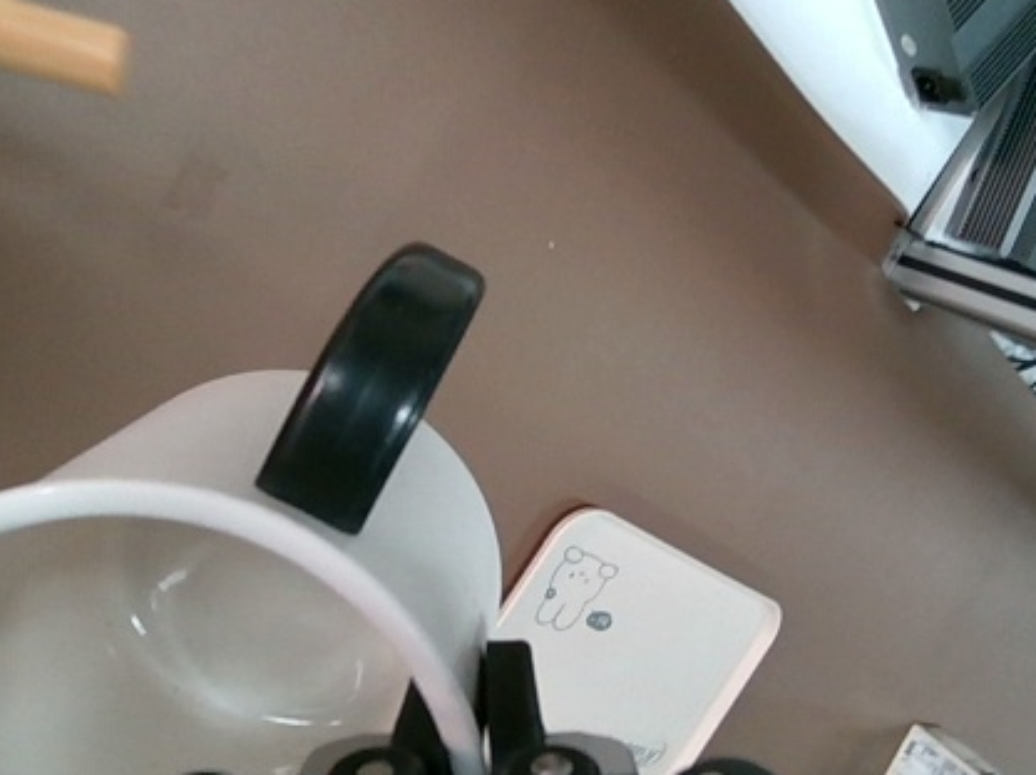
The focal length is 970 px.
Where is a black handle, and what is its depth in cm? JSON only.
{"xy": [371, 383], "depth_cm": 13.9}
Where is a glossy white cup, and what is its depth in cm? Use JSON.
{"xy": [122, 624], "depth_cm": 19.2}
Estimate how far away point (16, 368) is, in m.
0.459
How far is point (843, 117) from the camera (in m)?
0.713
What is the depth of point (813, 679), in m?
0.948
